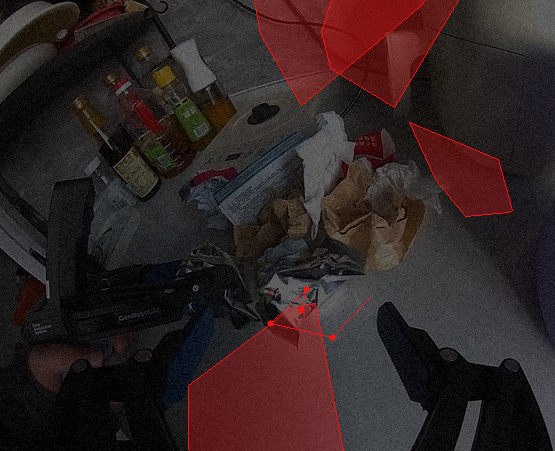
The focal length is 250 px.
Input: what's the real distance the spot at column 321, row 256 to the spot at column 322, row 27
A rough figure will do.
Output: 371 millimetres
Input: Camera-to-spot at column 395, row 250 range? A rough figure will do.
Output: 165 millimetres
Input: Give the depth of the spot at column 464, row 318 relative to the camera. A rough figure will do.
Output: 127 millimetres
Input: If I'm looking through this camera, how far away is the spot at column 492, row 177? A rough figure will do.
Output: 177 millimetres
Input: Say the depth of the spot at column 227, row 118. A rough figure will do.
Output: 439 millimetres
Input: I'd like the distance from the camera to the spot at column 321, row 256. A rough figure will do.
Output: 173 millimetres
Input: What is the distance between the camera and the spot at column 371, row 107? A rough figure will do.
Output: 329 millimetres
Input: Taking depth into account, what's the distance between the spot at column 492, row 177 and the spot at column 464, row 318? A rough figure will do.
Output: 154 millimetres
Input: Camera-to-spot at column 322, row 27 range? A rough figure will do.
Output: 302 millimetres
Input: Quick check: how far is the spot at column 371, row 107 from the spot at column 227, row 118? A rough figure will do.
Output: 264 millimetres
